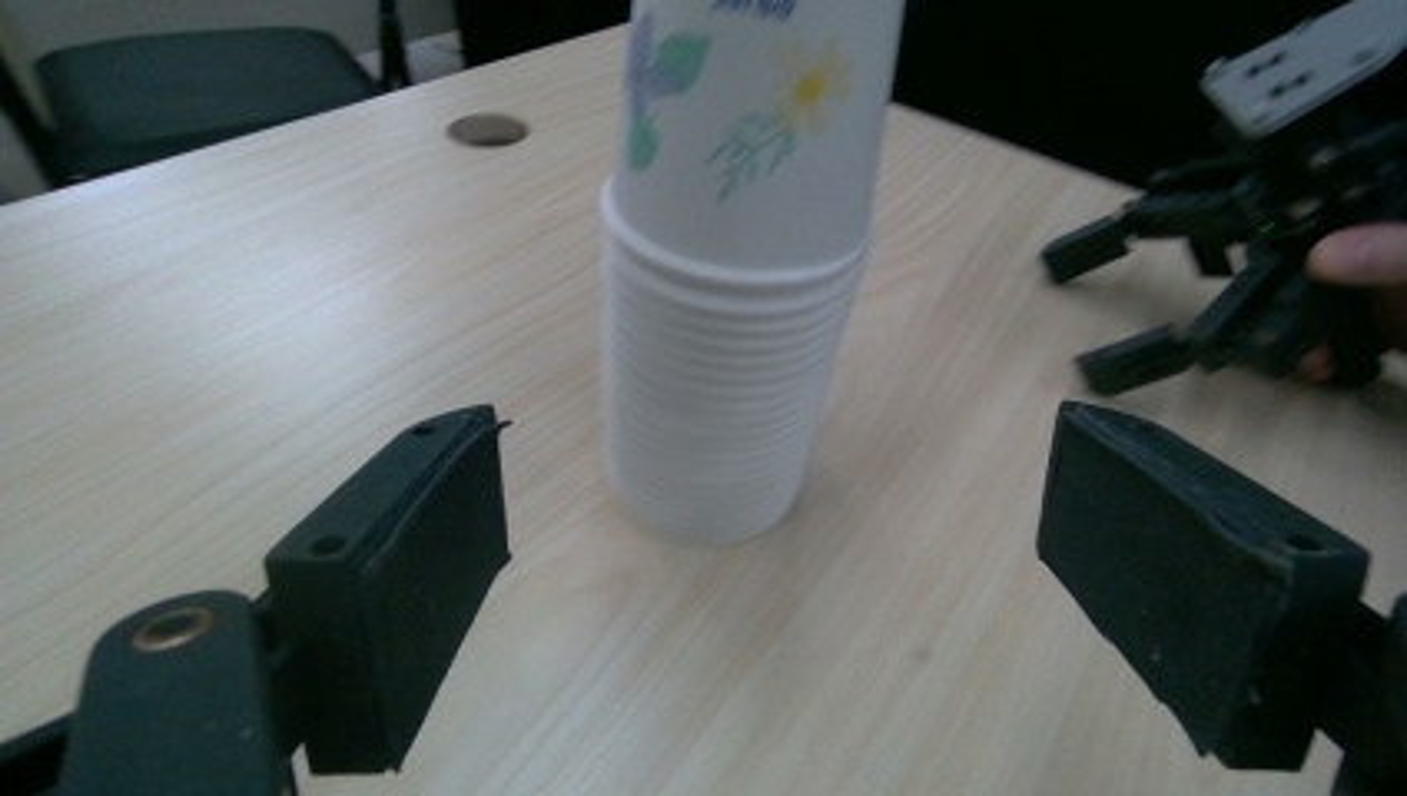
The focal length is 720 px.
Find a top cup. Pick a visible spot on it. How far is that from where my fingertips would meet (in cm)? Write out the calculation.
Where the fingertips would meet: pixel (765, 446), depth ≈ 11.4 cm
Top cup: pixel (758, 74), depth ≈ 14.4 cm
Forward = object depth - fingertip depth = 14.4 - 11.4 = 3.0 cm
Right of the fingertips ≈ 0.1 cm
Down from the fingertips ≈ -7.3 cm
Distance = √(forward² + right² + down²) = √(3.0² + 0.1² + (-7.3)²) = 7.9 cm
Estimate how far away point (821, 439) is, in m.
0.286
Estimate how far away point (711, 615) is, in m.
0.228
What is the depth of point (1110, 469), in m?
0.083
